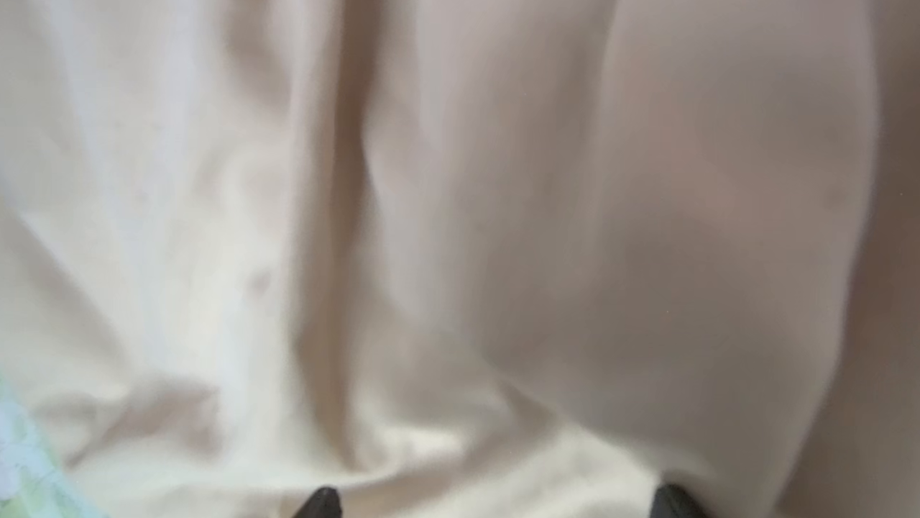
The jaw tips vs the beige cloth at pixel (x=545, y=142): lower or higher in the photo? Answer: In the photo, the jaw tips appear lower than the beige cloth at pixel (x=545, y=142).
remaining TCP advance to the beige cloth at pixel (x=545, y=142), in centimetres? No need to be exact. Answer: That'd be 2 centimetres.
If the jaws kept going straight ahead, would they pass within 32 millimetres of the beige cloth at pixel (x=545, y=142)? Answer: no
